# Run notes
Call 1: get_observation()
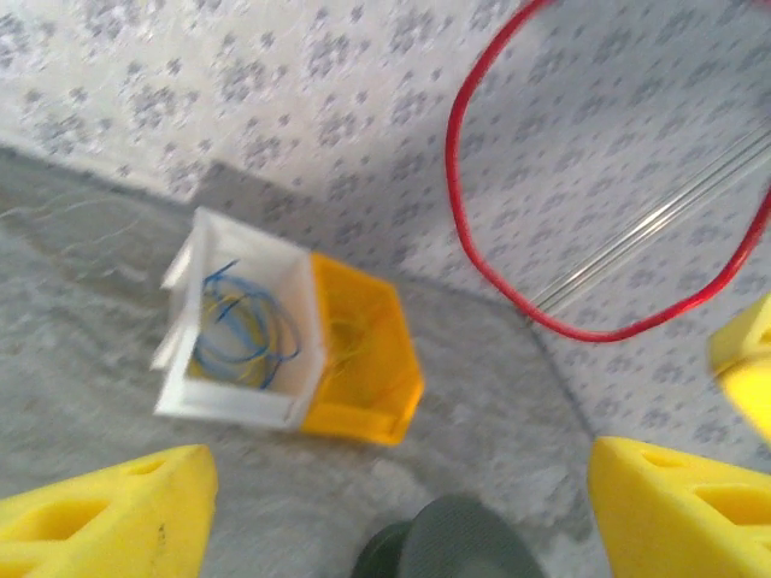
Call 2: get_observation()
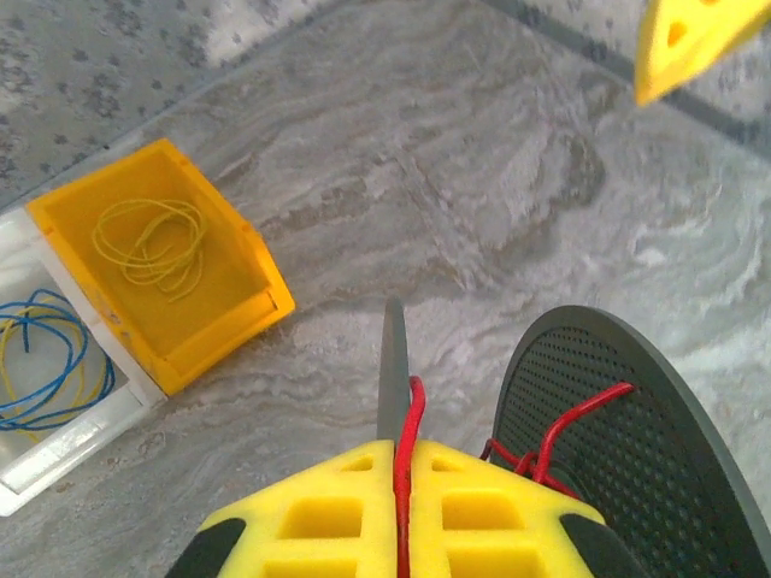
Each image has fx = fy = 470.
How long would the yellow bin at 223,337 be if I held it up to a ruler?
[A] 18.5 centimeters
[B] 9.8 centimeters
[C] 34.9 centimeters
A
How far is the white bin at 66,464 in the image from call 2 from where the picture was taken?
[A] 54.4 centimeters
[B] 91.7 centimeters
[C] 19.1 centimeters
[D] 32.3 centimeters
D
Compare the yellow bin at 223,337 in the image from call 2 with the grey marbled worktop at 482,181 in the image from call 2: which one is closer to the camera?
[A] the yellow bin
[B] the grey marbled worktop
A
